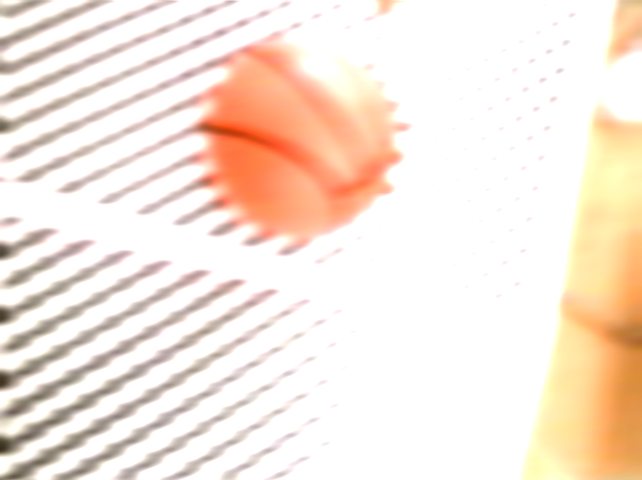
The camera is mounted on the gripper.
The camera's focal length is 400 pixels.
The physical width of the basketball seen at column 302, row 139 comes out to 0.055 m.
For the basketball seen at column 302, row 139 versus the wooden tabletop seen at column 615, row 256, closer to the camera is the basketball.
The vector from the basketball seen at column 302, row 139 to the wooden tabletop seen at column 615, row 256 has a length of 1.092 m.
